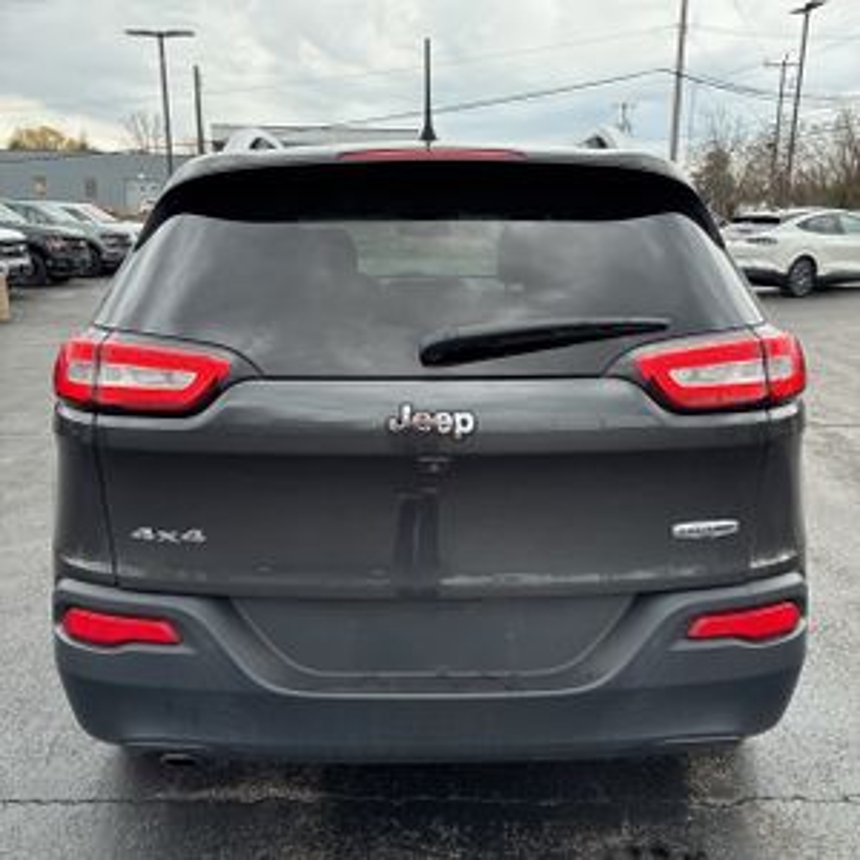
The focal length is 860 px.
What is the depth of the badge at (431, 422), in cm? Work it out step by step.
Opposite edges: (389, 417), (476, 427)
Actual size ≈ 18.6 cm
Size in pixels = √((476 - 389)² + (427 - 417)²) = 88 px
Distance = focal length × actual size / size in pixels = 860 × 18.6 / 88 = 181.8 cm
